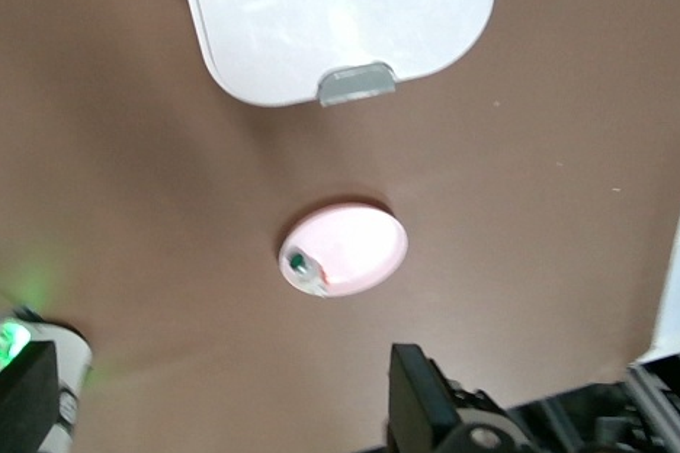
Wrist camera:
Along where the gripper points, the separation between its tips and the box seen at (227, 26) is 277 millimeters.
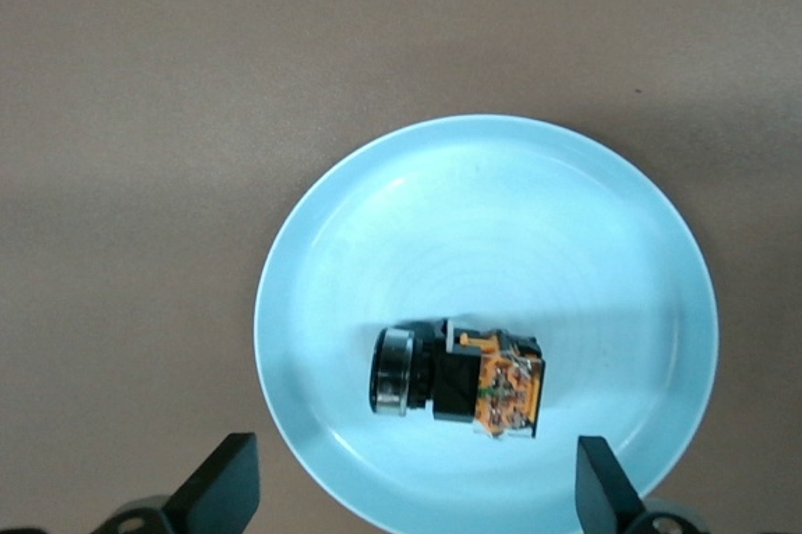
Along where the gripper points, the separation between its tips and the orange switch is 46 millimeters.
